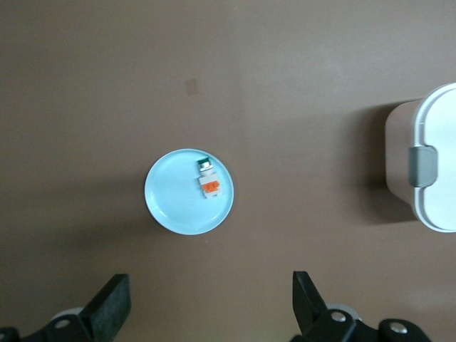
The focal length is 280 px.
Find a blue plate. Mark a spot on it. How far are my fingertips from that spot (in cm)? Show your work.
Where the fingertips would meet: pixel (213, 278), depth ~ 16.4 cm
Blue plate: pixel (178, 204), depth ~ 59.1 cm
Ahead = object depth - fingertip depth = 59.1 - 16.4 = 42.7 cm
Right of the fingertips ~ -10.1 cm
Down from the fingertips ~ 0.3 cm
Distance = sqrt(ahead**2 + right**2 + down**2) = sqrt(42.7**2 + (-10.1)**2 + 0.3**2) = 43.9 cm
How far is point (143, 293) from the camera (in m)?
0.635
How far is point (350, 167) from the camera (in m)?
0.580
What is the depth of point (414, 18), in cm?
52.6
